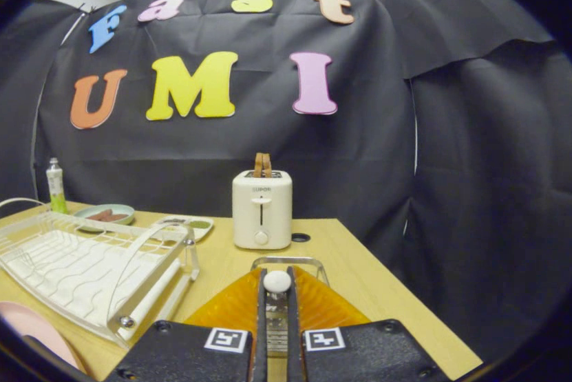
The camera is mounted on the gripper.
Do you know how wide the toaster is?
11.5 centimetres
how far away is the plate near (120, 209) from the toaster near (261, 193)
56.3 centimetres
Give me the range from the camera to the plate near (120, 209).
62.5 centimetres
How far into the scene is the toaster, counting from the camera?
41.5 centimetres
